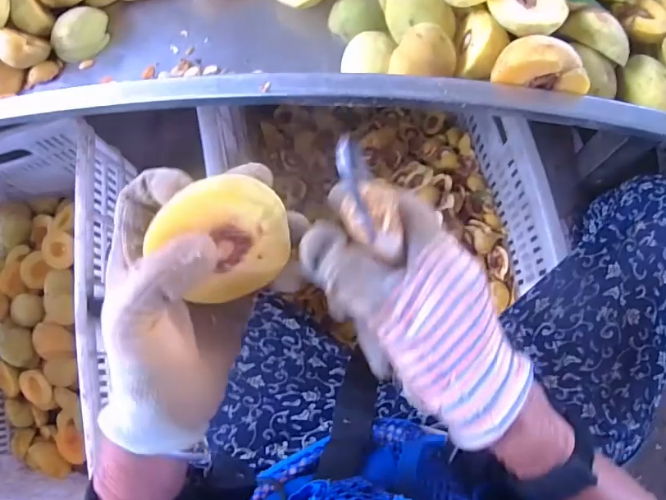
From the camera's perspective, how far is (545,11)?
332 millimetres

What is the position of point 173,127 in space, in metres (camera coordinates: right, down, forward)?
(-0.282, -0.225, 0.857)

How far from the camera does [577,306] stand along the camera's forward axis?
0.381m

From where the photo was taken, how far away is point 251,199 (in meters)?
0.224

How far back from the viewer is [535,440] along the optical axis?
0.730 ft

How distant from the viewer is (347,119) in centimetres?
80.8

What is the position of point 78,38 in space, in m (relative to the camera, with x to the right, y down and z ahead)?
(-0.248, -0.219, 0.429)

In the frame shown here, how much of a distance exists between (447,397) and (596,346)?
8.41 inches

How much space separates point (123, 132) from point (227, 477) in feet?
2.538

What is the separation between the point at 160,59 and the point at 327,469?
387mm

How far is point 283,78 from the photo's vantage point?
1.177ft

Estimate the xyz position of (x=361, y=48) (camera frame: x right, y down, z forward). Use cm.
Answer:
(2.6, -16.5, 39.0)

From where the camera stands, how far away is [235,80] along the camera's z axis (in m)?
0.365

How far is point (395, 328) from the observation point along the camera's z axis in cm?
22.0

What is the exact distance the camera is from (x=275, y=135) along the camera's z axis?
796mm
